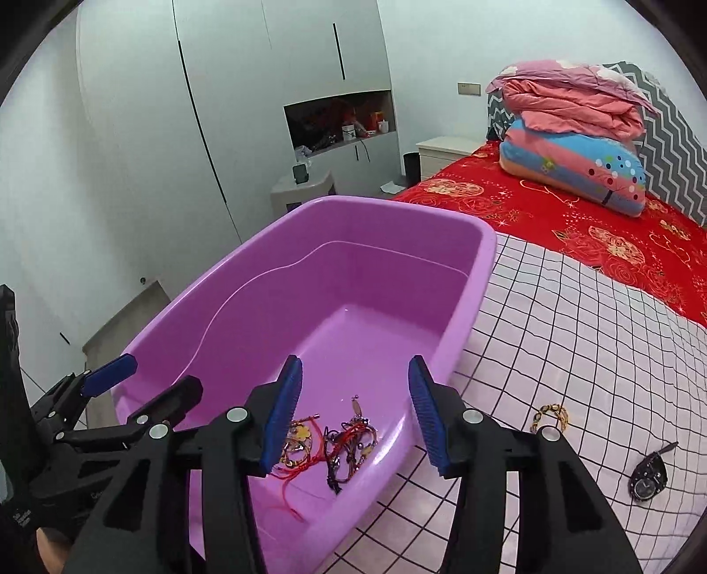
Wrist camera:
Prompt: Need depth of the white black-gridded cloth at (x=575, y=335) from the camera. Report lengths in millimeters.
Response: 330 millimeters

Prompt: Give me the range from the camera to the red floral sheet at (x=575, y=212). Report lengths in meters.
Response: 0.632 meters

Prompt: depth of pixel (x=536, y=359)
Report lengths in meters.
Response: 0.319 meters

